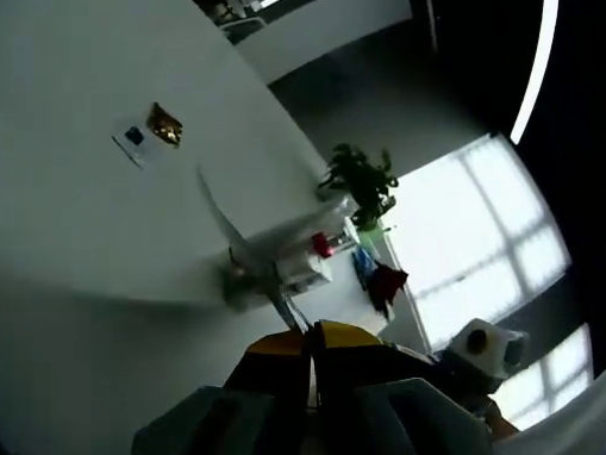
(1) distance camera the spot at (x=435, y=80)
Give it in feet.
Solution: It's about 8.1 feet away.
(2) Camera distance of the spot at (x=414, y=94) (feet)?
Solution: 8.3 feet or so.
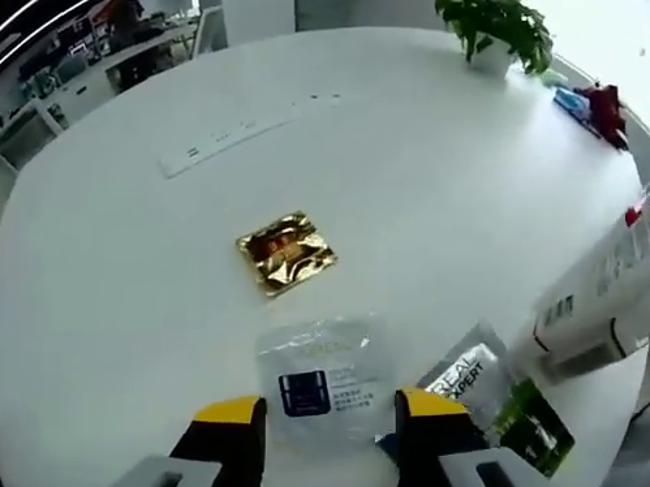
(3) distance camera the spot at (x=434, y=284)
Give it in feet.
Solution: It's about 0.7 feet away.
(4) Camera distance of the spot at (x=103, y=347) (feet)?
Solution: 0.5 feet or so.
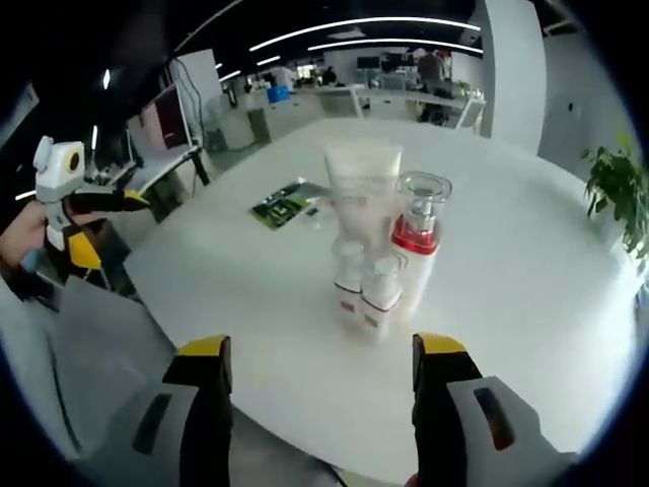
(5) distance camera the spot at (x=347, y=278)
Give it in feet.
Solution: It's about 0.6 feet away.
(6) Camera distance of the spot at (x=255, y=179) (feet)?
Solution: 1.9 feet or so.
